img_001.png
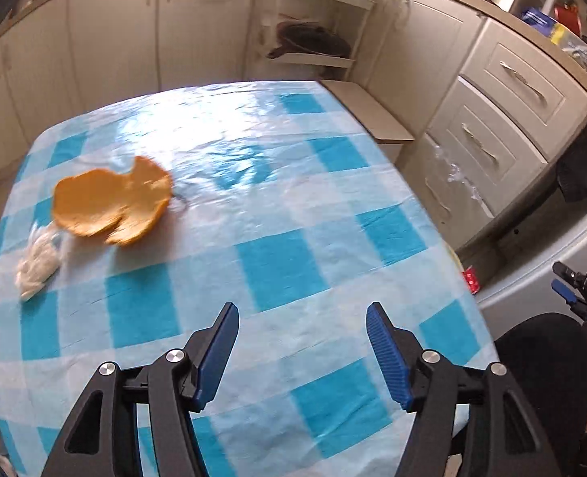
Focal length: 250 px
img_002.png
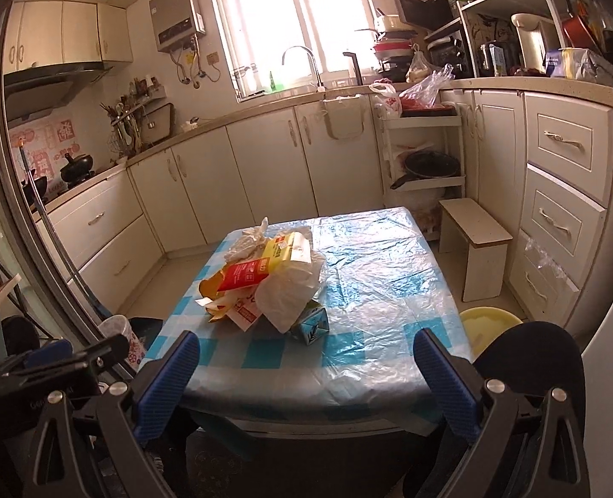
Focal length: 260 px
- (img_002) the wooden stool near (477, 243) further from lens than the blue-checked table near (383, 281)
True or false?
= True
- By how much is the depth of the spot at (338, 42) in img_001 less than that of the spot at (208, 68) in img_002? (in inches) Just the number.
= 27.5
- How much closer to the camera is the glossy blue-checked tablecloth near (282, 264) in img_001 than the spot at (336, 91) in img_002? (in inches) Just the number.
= 34.1
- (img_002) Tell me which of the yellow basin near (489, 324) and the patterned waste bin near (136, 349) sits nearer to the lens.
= yellow basin
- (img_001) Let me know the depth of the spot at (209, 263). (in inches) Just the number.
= 6.9
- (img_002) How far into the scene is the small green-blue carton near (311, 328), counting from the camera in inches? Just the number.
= 12.9
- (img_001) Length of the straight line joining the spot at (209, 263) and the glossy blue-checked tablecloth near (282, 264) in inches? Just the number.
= 2.2
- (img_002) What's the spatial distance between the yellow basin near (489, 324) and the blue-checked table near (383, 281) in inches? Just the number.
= 13.5
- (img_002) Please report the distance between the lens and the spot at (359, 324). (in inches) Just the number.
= 13.6
